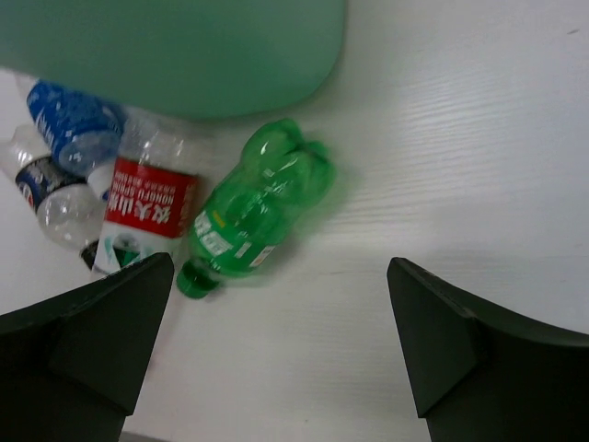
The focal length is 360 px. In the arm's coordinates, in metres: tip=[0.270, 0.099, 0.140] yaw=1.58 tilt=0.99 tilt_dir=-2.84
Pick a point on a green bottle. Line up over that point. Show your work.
Green bottle: pixel (258, 207)
Spot straight below the gripper: (356, 256)
Error right in the picture ≈ -0.048 m
Error up in the picture ≈ 0.031 m
Picture right, in the arm's axes = (cos(yaw), sin(yaw)) = (cos(1.58), sin(1.58)) = (-0.009, 1.000)
Picture up, in the arm's axes = (-sin(yaw), cos(yaw)) = (-1.000, -0.009)
Move = error right * picture right + error up * picture up = -0.048 * (-0.009, 1.000) + 0.031 * (-1.000, -0.009) = (-0.031, -0.048) m
Goal = tip + move = (0.270, 0.099) + (-0.031, -0.048) = (0.239, 0.051) m
Length of the move = sqrt((-0.031)^2 + (-0.048)^2) = 0.057 m
Lined up before moving (within 0.02 m)? 0.057 >= 0.02, so no
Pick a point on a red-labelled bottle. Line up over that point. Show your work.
Red-labelled bottle: pixel (147, 207)
Spot straight below the gripper: (356, 256)
Error right in the picture ≈ -0.146 m
Error up in the picture ≈ 0.035 m
Picture right, in the arm's axes = (cos(yaw), sin(yaw)) = (cos(1.58), sin(1.58)) = (-0.009, 1.000)
Picture up, in the arm's axes = (-sin(yaw), cos(yaw)) = (-1.000, -0.009)
Move = error right * picture right + error up * picture up = -0.146 * (-0.009, 1.000) + 0.035 * (-1.000, -0.009) = (-0.034, -0.146) m
Goal = tip + move = (0.270, 0.099) + (-0.034, -0.146) = (0.236, -0.047) m
Length of the move = sqrt((-0.034)^2 + (-0.146)^2) = 0.150 m
Lined up before moving (within 0.02 m)? 0.150 >= 0.02, so no
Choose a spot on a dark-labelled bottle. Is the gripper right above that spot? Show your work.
Dark-labelled bottle: pixel (41, 184)
Spot straight below the gripper: (356, 256)
Error right in the picture ≈ -0.276 m
Error up in the picture ≈ 0.061 m
Picture right, in the arm's axes = (cos(yaw), sin(yaw)) = (cos(1.58), sin(1.58)) = (-0.009, 1.000)
Picture up, in the arm's axes = (-sin(yaw), cos(yaw)) = (-1.000, -0.009)
Move = error right * picture right + error up * picture up = -0.276 * (-0.009, 1.000) + 0.061 * (-1.000, -0.009) = (-0.059, -0.277) m
Goal = tip + move = (0.270, 0.099) + (-0.059, -0.277) = (0.211, -0.178) m
Length of the move = sqrt((-0.059)^2 + (-0.277)^2) = 0.283 m
Lined up (within 0.02 m)? 0.283 >= 0.02, so no
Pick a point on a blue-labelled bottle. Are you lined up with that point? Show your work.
Blue-labelled bottle: pixel (70, 115)
Spot straight below the gripper: (356, 256)
Error right in the picture ≈ -0.241 m
Error up in the picture ≈ 0.120 m
Picture right, in the arm's axes = (cos(yaw), sin(yaw)) = (cos(1.58), sin(1.58)) = (-0.009, 1.000)
Picture up, in the arm's axes = (-sin(yaw), cos(yaw)) = (-1.000, -0.009)
Move = error right * picture right + error up * picture up = -0.241 * (-0.009, 1.000) + 0.120 * (-1.000, -0.009) = (-0.118, -0.242) m
Goal = tip + move = (0.270, 0.099) + (-0.118, -0.242) = (0.152, -0.143) m
Length of the move = sqrt((-0.118)^2 + (-0.242)^2) = 0.269 m
Lined up (within 0.02 m)? 0.269 >= 0.02, so no
